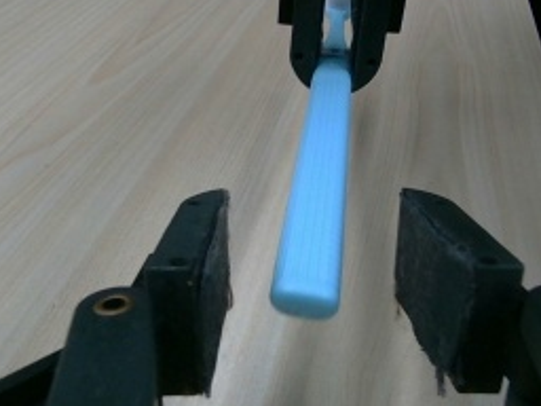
<question>What's the length of the vector from the spot at pixel x=360, y=100 to the spot at pixel x=85, y=11, in centimetres? Number only.</question>
<answer>21.9</answer>
<question>Calculate the distance from the spot at pixel x=430, y=104 to the spot at pixel x=197, y=7. Report lengths in centimetres. Number only.</question>
<answer>18.9</answer>
<question>What's the range from the camera to the spot at pixel x=85, y=11, in centimetres? Number only.</question>
<answer>33.3</answer>
<question>Is the spot at pixel x=197, y=7 further away from the camera than the spot at pixel x=1, y=349?</question>
<answer>Yep.</answer>
